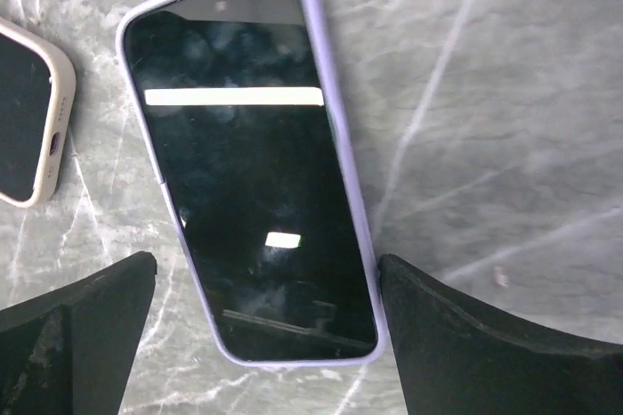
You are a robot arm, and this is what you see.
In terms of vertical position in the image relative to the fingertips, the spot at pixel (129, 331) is further down.
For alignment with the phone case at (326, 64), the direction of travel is right.
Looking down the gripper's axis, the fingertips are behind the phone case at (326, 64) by 1.5 inches.
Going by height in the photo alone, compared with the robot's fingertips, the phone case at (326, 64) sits higher.
